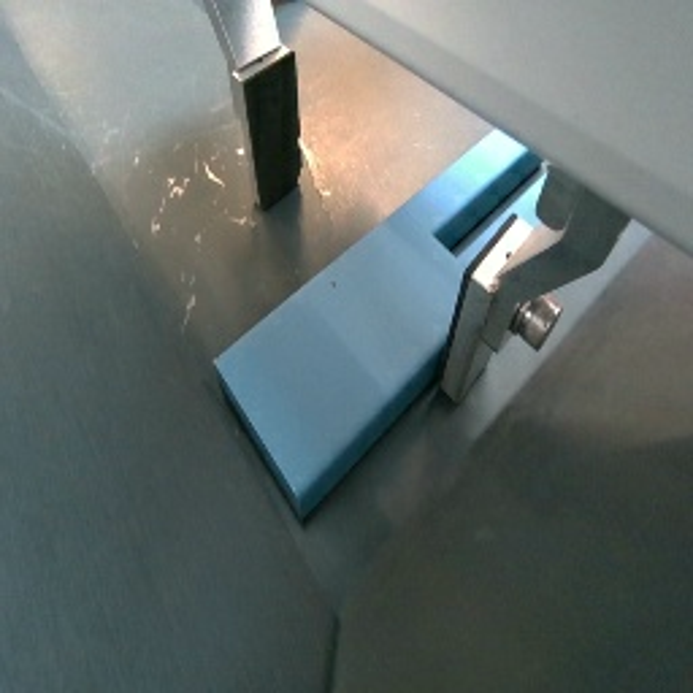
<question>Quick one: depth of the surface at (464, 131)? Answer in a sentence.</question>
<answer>The picture puts the surface at (464, 131) at a depth of 190 mm.</answer>
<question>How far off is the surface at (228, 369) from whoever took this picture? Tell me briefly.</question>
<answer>The depth of the surface at (228, 369) is 128 mm.</answer>
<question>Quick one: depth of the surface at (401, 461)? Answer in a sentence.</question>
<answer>Measured from the camera, the surface at (401, 461) is 122 mm away.</answer>
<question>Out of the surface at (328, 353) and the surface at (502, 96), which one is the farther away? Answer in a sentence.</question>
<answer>Of the surface at (328, 353) and the surface at (502, 96), the one farther from the camera is the surface at (328, 353).</answer>
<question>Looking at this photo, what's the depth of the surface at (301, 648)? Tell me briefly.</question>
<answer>The depth of the surface at (301, 648) is 83 mm.</answer>
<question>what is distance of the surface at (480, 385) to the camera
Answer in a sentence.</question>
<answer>Along the camera's viewing axis, the surface at (480, 385) is 133 mm out.</answer>
